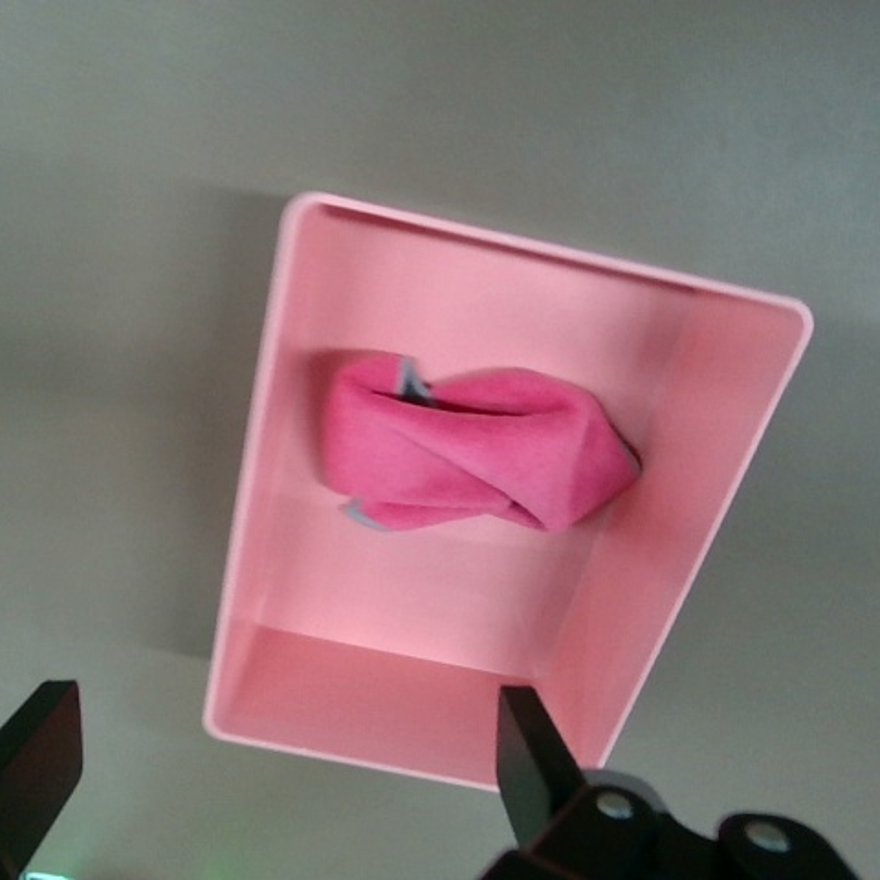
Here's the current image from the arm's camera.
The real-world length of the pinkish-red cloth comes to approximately 184mm.
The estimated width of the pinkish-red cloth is 86mm.
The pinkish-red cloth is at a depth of 396mm.
